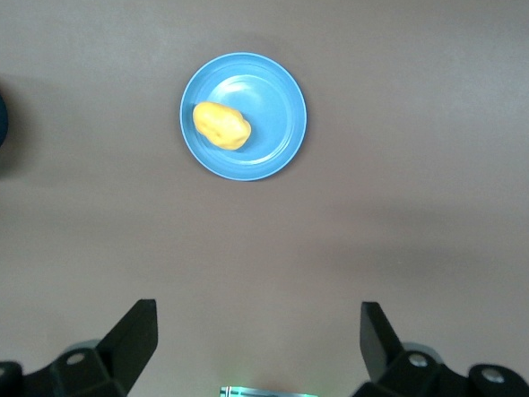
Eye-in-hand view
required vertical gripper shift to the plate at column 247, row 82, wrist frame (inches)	up by 6.8
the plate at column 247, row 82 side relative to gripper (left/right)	left
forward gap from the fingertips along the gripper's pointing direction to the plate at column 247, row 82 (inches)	16.0
